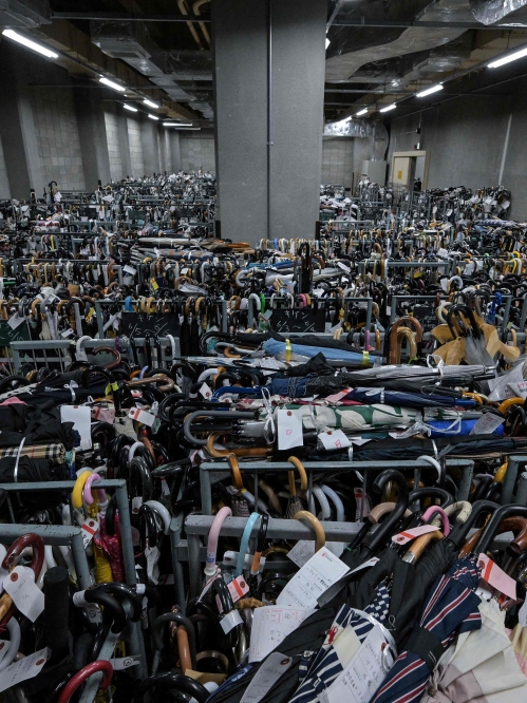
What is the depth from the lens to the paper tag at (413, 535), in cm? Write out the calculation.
Edges: (392, 542), (435, 525)
Real size across the view: about 16.5 cm
Size in the image = sqrt((435 - 392)^2 + (542 - 525)^2) = 46 px
Focal length: about 450 px
Depth = focal length * real size / size in the image = 450 * 16.5 / 46 = 161.4 cm
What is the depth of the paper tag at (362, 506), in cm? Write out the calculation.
Edges: (360, 487), (363, 520)
Real size across the view: about 16.4 cm
Size in the image = sqrt((363 - 360)^2 + (520 - 487)^2) = 33 px
Depth = focal length * real size / size in the image = 450 * 16.4 / 33 = 223.6 cm
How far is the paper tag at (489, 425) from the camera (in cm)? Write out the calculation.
Edges: (493, 413), (474, 435)
Real size across the view: about 15.7 cm
Size in the image = sqrt((493 - 474)^2 + (435 - 413)^2) = 29 px
Depth = focal length * real size / size in the image = 450 * 15.7 / 29 = 243.6 cm
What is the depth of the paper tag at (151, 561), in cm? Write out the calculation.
Edges: (152, 546), (152, 582)
Real size across the view: about 16.4 cm
Size in the image = 582 - 546 = 36 px
Depth = focal length * real size / size in the image = 450 * 16.4 / 36 = 205.0 cm
